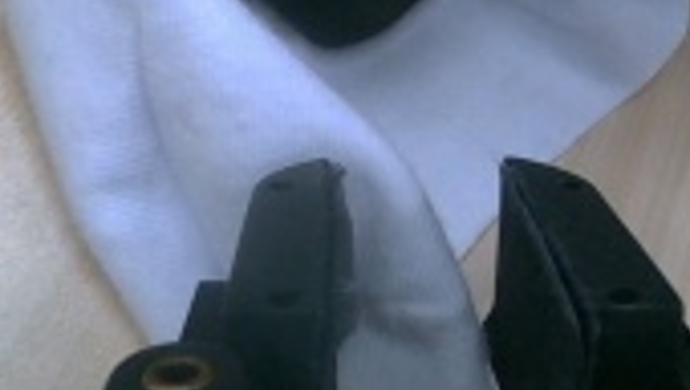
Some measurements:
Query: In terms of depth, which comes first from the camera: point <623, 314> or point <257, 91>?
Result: Point <623, 314>
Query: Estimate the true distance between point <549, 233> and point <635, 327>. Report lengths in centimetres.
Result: 1.5 cm
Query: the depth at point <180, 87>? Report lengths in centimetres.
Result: 9.8 cm
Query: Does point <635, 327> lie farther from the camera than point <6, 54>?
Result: No
